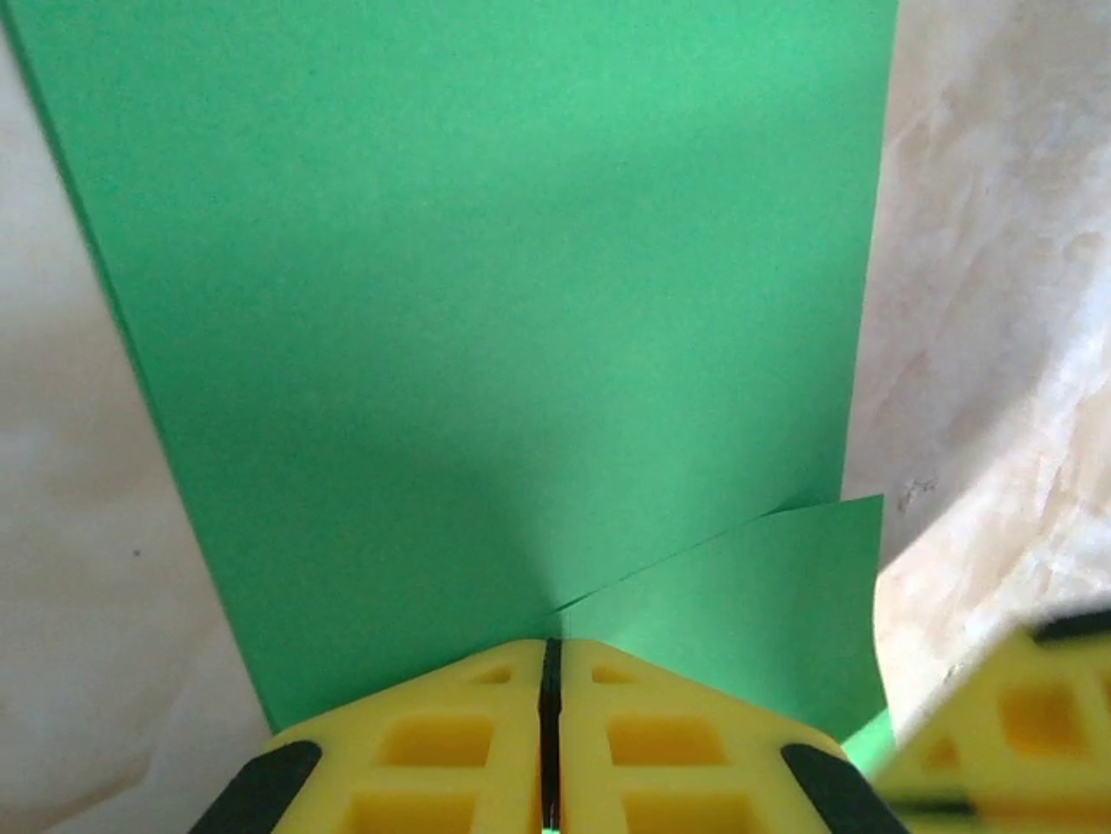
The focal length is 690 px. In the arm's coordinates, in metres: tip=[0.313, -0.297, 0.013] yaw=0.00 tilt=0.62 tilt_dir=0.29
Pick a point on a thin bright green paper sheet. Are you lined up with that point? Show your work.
Thin bright green paper sheet: pixel (483, 285)
Spot straight below the gripper: (546, 669)
Gap right in the picture ≈ -0.009 m
Gap up in the picture ≈ 0.053 m
Picture right, in the arm's axes = (cos(yaw), sin(yaw)) = (cos(0.00), sin(0.00)) = (1.000, 0.000)
Picture up, in the arm's axes = (-sin(yaw), cos(yaw)) = (0.000, 1.000)
Move = gap right × picture right + gap up × picture up = -0.009 × (1.000, 0.000) + 0.053 × (0.000, 1.000) = (-0.009, 0.053) m
Target = tip + move = (0.313, -0.297) + (-0.009, 0.053) = (0.304, -0.244) m
Length of the move = √((-0.009)² + 0.053²) = 0.054 m
Lined up (within 0.02 m)? 0.054 ≥ 0.02, so no
